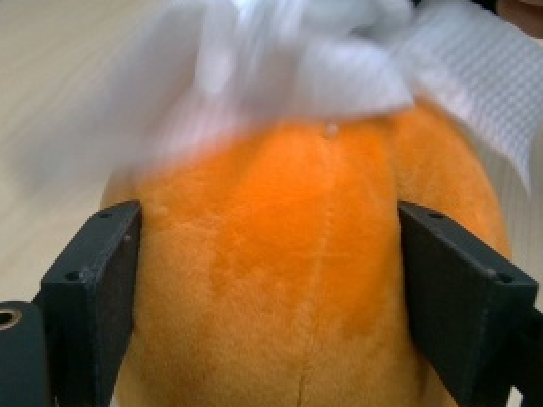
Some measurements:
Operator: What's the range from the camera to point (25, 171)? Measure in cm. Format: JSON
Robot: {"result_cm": 24.6}
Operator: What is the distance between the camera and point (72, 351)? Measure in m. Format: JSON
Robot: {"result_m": 0.064}
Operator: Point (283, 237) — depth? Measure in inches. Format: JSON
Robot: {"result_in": 3.7}
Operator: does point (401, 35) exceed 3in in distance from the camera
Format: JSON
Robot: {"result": true}
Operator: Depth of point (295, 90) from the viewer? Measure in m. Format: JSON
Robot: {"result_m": 0.107}
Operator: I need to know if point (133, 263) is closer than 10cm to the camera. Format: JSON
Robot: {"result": true}
